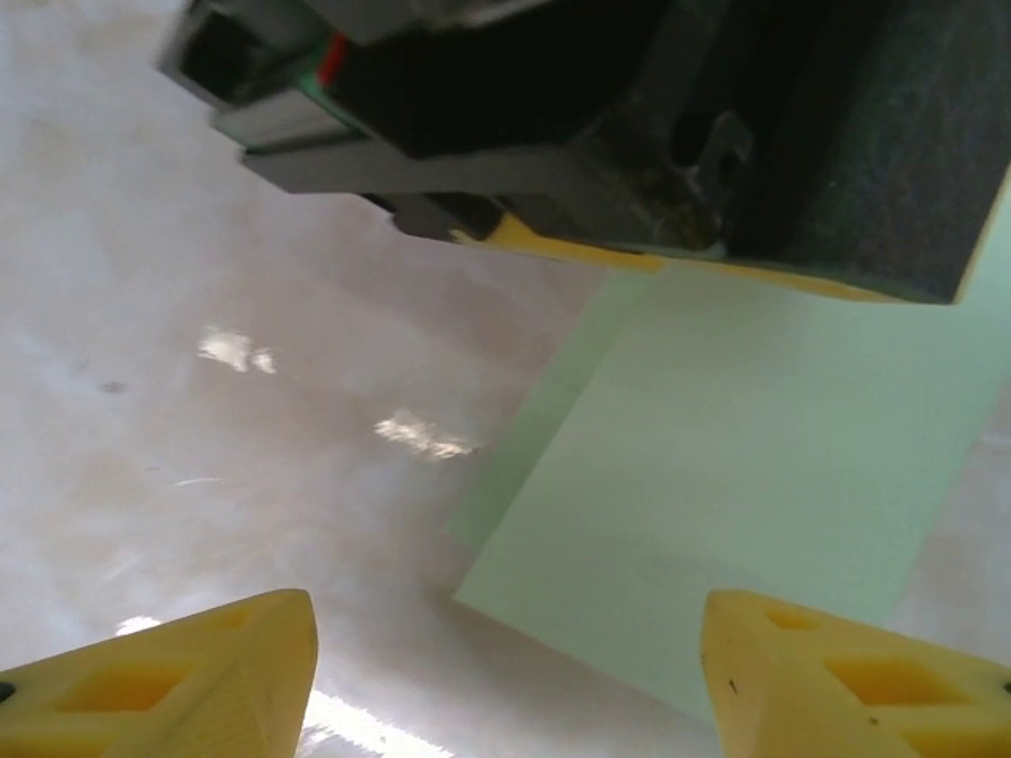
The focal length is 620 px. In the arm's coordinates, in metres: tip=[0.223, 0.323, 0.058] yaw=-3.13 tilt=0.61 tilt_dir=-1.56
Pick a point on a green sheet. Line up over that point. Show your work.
Green sheet: at (766, 438)
Where the gripper would land: (507, 573)
Offset right in the picture ≈ 0.062 m
Offset up in the picture ≈ 0.031 m
Picture right, in the arm's axes = (cos(yaw), sin(yaw)) = (cos(-3.13), sin(-3.13)) = (-1.000, -0.012)
Picture up, in the arm's axes = (-sin(yaw), cos(yaw)) = (0.012, -1.000)
Move = offset right * picture right + offset up * picture up = 0.062 * (-1.000, -0.012) + 0.031 * (0.012, -1.000) = (-0.062, -0.032) m
New position = tip + move = (0.223, 0.323) + (-0.062, -0.032) = (0.161, 0.291) m
Distance to move = sqrt((-0.062)^2 + (-0.032)^2) = 0.070 m
Lined up before the move (within 0.02 m)? 0.070 >= 0.02, so no
